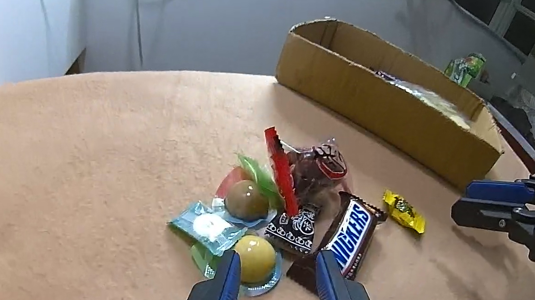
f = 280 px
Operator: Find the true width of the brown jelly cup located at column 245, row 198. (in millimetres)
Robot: 26 mm
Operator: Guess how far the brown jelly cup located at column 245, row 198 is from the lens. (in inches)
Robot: 6.6 in
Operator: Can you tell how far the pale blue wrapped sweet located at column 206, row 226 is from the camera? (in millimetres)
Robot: 155 mm
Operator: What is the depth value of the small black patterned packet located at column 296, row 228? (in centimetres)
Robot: 16.8 cm
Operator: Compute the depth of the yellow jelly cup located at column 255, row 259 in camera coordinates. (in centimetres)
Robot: 14.3 cm
